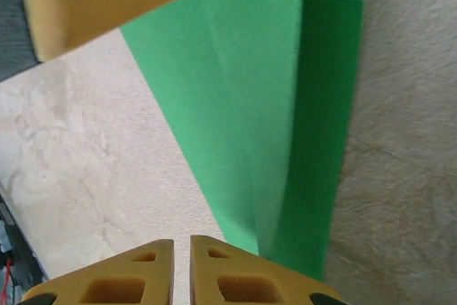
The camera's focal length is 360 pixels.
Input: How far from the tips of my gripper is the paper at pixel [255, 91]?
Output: 46 mm
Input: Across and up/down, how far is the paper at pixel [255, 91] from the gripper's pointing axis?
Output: 18 mm right, 41 mm up
